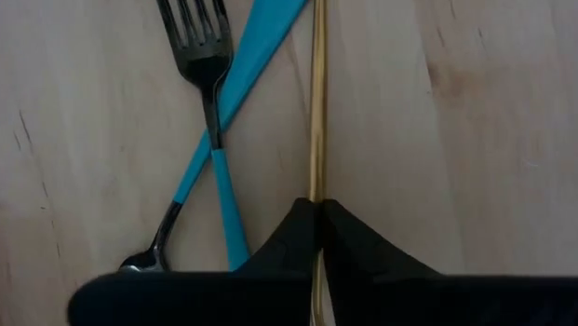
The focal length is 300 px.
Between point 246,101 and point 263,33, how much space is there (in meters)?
0.02

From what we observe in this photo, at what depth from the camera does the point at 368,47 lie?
103mm

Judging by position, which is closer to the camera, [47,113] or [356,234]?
[356,234]

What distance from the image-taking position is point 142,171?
10.9 centimetres

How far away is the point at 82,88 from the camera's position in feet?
0.36

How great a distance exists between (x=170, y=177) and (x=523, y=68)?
0.419 ft

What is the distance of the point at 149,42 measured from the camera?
4.19 inches

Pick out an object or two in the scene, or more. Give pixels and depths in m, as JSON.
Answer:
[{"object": "blue handle", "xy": [237, 89], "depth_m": 0.103}, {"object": "thin gold utensil", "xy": [318, 106], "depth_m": 0.103}, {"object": "blue utensil", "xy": [268, 36], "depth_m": 0.102}]

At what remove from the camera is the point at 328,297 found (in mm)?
107

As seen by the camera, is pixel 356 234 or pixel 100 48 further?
pixel 100 48

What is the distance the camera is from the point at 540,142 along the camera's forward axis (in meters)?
0.10

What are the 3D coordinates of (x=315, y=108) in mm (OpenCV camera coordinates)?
(9, -19, 104)

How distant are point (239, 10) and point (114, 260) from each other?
10.0 centimetres

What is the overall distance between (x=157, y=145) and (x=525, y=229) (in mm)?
133

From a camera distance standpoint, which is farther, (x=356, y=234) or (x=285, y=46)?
(x=285, y=46)

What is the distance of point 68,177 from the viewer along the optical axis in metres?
0.11

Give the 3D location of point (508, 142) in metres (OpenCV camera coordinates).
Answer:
(0.076, -0.007, 0.102)

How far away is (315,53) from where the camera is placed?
0.336 feet
